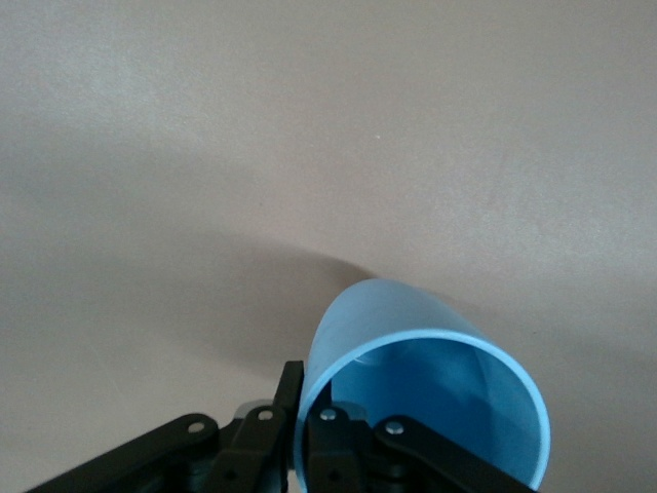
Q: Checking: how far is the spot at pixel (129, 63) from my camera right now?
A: 8.4 inches
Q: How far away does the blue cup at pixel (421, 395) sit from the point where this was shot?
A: 7.4 inches
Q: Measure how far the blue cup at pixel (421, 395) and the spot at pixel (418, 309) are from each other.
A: 2.4 inches
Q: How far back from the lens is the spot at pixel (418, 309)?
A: 5.9 inches
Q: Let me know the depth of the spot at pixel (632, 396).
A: 9.4 inches
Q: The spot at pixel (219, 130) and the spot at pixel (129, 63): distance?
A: 2.3 inches
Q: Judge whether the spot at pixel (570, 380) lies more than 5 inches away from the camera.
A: yes
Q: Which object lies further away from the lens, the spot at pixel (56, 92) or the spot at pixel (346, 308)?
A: the spot at pixel (56, 92)
